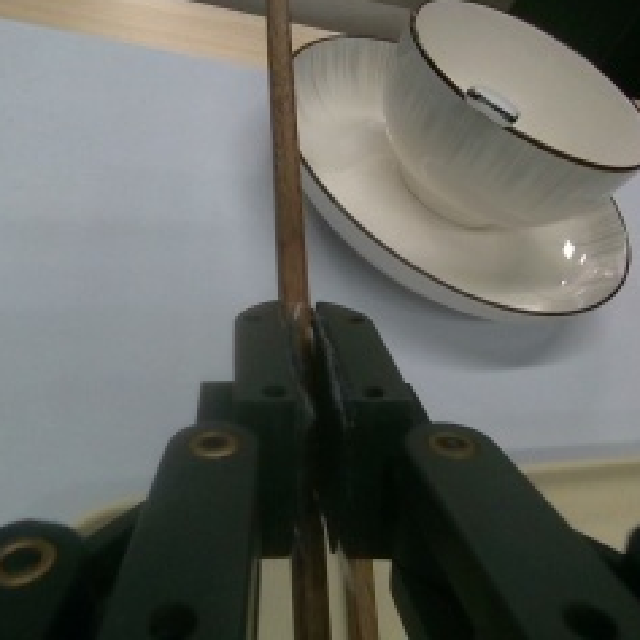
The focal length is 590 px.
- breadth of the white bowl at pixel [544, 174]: 9.9 cm
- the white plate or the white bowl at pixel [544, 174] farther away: the white plate
